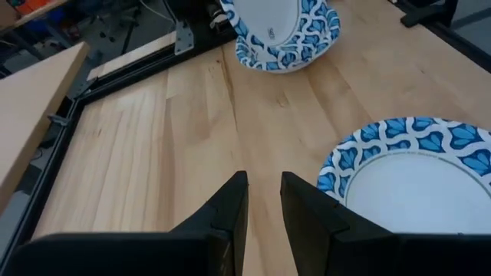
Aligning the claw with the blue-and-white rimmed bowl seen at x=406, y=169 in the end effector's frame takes 162 mm to the right and 66 mm down.
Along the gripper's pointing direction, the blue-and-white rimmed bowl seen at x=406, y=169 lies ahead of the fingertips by 144 mm.
